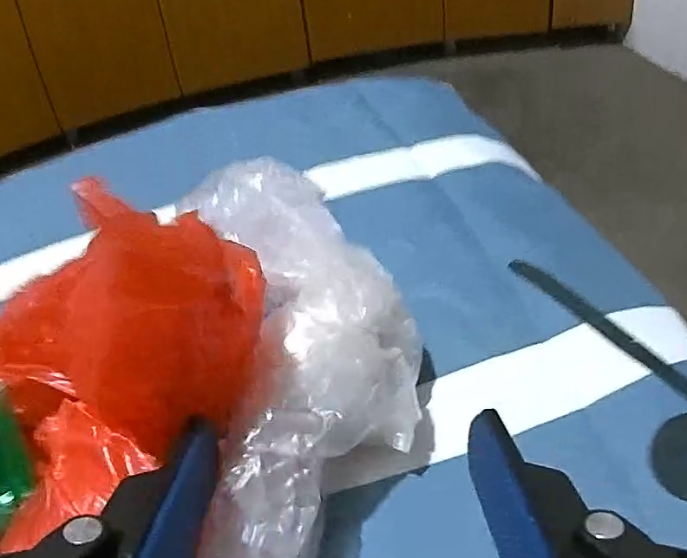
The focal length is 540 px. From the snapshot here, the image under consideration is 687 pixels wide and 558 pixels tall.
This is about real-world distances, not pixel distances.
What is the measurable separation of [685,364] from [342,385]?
121mm

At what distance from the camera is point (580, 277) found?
7.42 inches

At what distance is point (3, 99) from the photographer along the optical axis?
1.240 meters

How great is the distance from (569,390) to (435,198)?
10.9cm

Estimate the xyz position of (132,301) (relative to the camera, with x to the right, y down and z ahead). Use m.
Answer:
(-0.038, 0.004, 0.092)

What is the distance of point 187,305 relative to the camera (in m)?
0.099

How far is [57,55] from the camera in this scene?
1.217 metres

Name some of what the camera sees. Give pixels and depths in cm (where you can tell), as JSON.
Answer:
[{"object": "red plastic bag", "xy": [147, 323], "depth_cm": 9.5}, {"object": "big clear plastic bag", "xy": [329, 384]}]

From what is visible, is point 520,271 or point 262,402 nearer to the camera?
point 262,402

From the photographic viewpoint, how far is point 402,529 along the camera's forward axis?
0.133 meters

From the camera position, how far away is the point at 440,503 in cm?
13.7

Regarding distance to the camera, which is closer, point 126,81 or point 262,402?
point 262,402

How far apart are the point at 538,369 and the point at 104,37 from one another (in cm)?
144.6

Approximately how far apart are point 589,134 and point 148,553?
1.357 m

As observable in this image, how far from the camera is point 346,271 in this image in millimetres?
147

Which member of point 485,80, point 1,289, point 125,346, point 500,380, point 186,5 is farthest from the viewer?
point 485,80

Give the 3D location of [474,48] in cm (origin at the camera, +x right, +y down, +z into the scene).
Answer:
(43.0, -76.1, 161.1)

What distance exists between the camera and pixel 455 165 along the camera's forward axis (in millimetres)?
251
